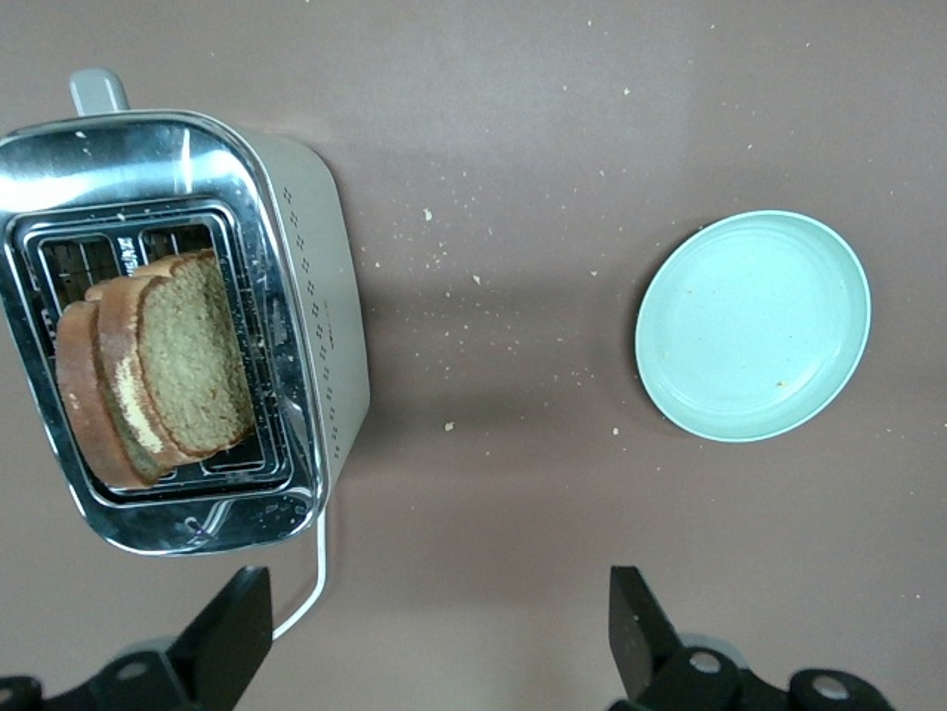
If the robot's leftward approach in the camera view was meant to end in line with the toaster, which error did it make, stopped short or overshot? stopped short
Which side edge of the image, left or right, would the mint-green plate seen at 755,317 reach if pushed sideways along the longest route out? left
